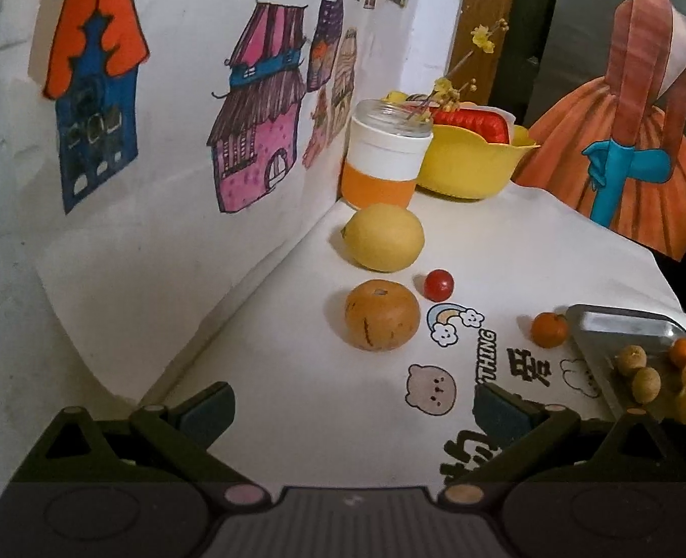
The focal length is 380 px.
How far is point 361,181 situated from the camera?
1.215 ft

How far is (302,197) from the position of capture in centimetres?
26.4

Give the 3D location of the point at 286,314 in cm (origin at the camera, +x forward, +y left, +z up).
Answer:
(24.9, 3.8, -2.4)

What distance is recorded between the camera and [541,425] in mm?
83

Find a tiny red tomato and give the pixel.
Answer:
(438, 284)

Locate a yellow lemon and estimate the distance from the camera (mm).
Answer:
(384,238), 281 mm

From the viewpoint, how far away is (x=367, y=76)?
36.8 centimetres

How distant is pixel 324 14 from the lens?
0.610 feet

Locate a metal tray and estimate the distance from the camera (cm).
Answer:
(654, 344), 28.4 cm

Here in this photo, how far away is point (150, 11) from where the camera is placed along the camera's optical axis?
91 mm

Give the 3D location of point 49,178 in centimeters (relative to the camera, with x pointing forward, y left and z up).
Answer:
(8.7, 9.1, 3.2)

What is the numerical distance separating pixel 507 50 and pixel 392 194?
559 mm

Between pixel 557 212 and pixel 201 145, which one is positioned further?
pixel 557 212

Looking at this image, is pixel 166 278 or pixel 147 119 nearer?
pixel 147 119

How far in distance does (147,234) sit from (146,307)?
0.097ft

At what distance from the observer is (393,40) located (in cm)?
41.9

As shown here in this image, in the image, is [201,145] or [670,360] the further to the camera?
[670,360]

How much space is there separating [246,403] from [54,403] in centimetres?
10.4

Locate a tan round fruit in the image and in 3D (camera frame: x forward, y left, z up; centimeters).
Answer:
(382, 314), at (21.6, -2.3, -2.1)

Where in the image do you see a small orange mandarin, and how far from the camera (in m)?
(549, 330), 0.256 m

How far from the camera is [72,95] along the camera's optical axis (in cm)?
8.2

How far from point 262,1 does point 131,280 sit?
0.447 feet
